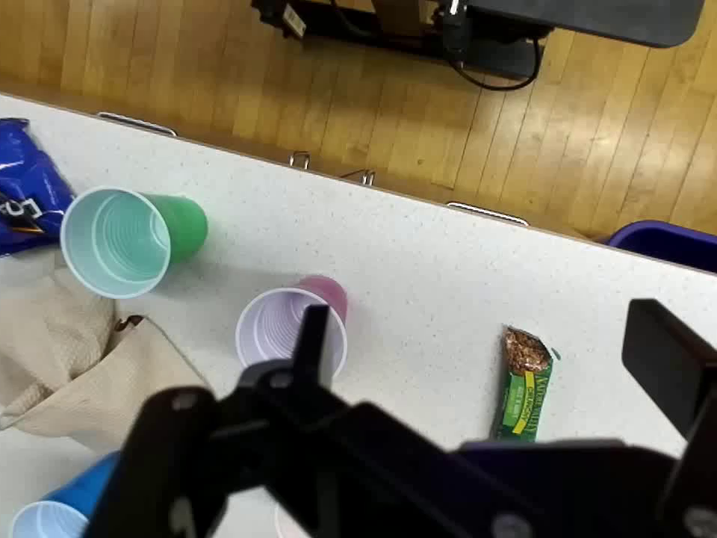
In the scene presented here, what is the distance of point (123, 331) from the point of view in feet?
1.88

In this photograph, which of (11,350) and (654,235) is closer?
(11,350)

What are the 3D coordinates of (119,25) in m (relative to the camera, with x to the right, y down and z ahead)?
(-0.606, -0.621, 1.413)

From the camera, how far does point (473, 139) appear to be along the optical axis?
4.426 ft

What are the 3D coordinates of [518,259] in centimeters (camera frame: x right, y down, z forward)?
(15.4, -0.9, 52.2)

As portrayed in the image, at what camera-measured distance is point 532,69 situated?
4.000 ft

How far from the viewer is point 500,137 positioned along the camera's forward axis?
1.34 meters

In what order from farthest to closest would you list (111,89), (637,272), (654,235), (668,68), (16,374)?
(111,89)
(668,68)
(654,235)
(16,374)
(637,272)

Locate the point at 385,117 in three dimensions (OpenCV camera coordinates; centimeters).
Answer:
(6.8, -37.8, 136.6)

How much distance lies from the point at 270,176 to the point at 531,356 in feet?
1.00

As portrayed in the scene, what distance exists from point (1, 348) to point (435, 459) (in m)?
0.57

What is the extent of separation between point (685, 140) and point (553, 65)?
36.2 cm

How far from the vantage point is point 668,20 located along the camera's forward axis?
0.52 meters

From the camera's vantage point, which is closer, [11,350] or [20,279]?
[11,350]

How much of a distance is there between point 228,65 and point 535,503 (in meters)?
1.47

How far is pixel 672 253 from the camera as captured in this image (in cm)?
100.8

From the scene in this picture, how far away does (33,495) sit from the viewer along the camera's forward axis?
0.64 m

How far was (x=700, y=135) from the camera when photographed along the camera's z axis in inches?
50.47

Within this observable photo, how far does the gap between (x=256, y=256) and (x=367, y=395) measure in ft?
0.60

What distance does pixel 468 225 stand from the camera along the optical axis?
1.705ft

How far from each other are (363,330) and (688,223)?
1.13 meters

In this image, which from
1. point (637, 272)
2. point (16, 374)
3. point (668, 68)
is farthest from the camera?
point (668, 68)
